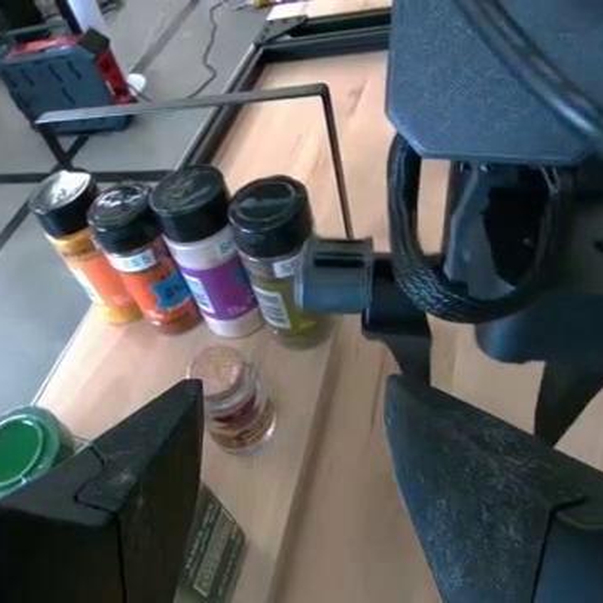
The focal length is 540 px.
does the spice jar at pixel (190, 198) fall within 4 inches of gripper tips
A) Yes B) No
B) No
